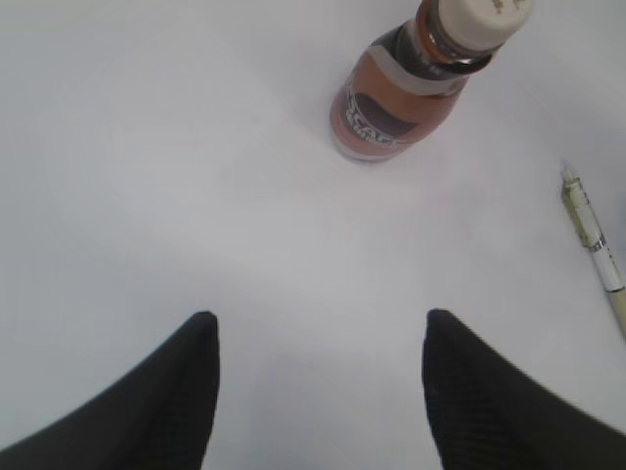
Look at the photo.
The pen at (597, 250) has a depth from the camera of 0.346 metres.
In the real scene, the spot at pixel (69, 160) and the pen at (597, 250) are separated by 0.356 metres, point to point.
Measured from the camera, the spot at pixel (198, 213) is 0.298 metres away.
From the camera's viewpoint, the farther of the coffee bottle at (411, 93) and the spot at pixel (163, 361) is the coffee bottle at (411, 93).
